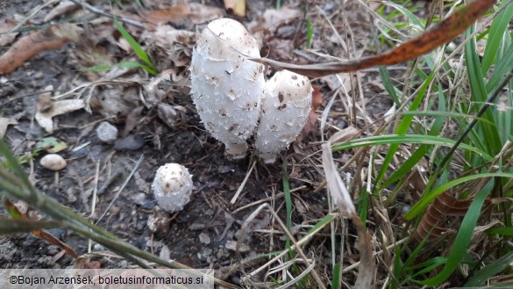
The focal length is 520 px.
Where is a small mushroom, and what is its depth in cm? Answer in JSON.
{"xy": [227, 83], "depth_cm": 38.3}
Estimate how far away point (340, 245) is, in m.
0.401
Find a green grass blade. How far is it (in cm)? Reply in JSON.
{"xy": [407, 140], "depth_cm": 34.9}
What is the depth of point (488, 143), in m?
0.368
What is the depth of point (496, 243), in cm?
35.9
